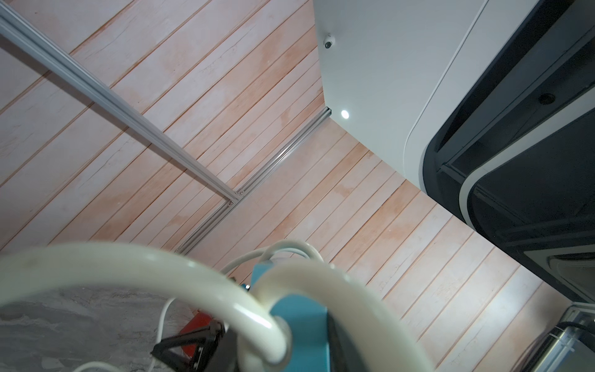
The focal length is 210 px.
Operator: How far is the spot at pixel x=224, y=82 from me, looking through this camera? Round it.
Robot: Looks like 57 centimetres.
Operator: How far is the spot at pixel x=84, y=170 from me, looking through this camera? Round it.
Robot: Looks like 46 centimetres.
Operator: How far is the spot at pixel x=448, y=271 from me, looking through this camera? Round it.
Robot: Looks like 71 centimetres.
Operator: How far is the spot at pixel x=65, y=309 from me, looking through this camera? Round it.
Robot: Looks like 44 centimetres.
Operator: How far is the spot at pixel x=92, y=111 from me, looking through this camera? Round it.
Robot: Looks like 40 centimetres.
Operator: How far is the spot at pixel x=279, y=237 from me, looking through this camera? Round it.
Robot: Looks like 85 centimetres.
